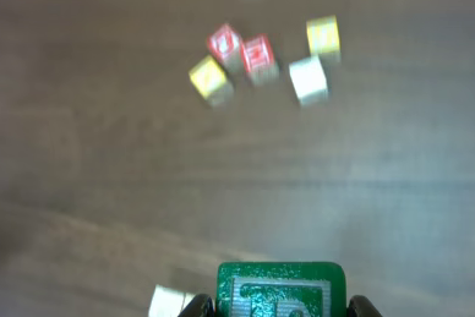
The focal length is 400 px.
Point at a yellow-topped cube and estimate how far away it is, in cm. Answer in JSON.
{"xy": [322, 27], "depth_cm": 38.8}
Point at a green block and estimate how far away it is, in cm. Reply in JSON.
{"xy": [280, 298], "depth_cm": 9.0}
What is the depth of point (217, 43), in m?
0.41
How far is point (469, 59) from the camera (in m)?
0.39
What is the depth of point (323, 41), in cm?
38.7
